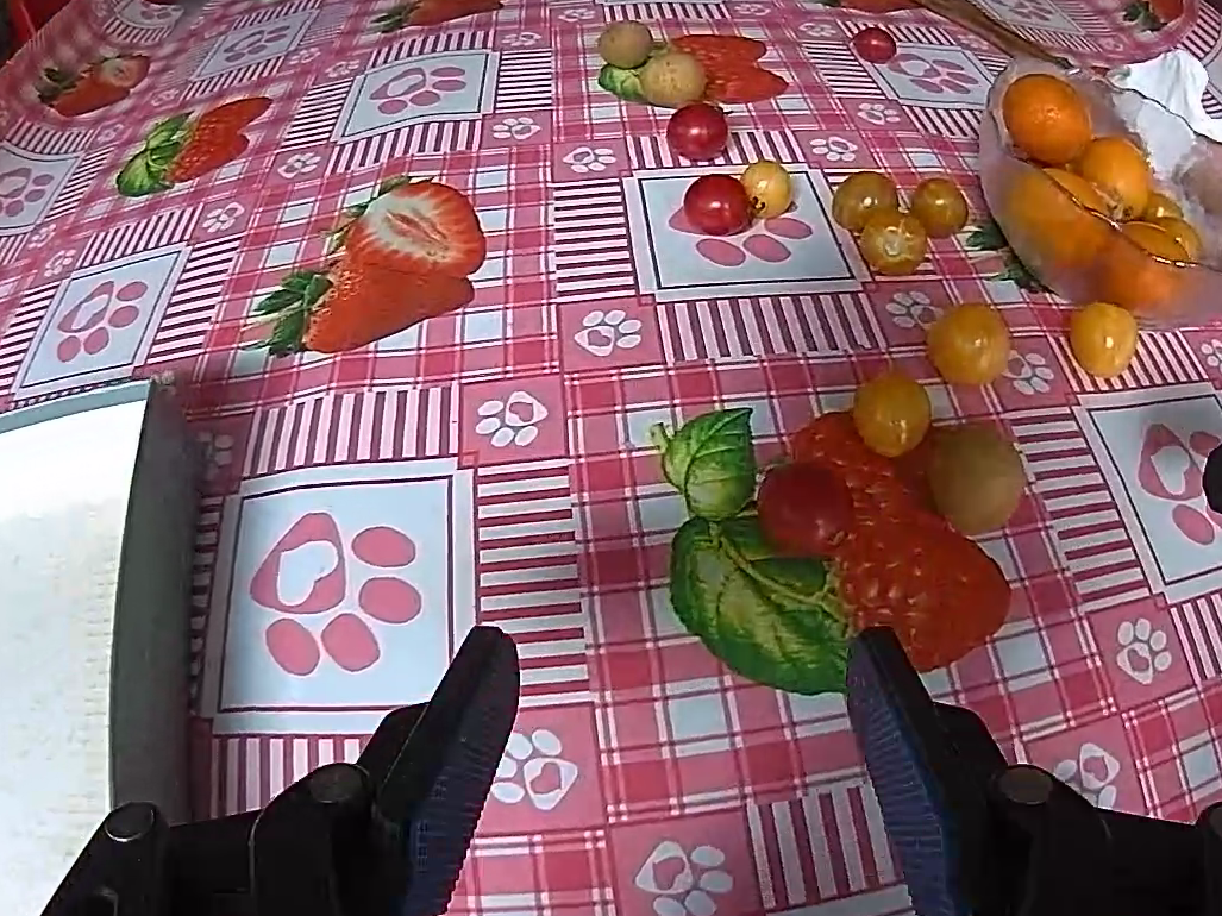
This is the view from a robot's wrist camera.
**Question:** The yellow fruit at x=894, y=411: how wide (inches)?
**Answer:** 0.8 in

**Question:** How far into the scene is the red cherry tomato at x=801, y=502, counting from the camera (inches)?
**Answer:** 6.6 in

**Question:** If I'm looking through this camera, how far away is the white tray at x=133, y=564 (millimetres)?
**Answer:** 134 mm

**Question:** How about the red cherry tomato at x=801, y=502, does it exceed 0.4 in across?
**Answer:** Yes

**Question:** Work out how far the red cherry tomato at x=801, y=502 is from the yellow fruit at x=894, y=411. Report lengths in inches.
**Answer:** 1.5 in

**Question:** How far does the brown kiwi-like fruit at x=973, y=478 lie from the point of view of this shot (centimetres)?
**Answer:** 16.8 cm

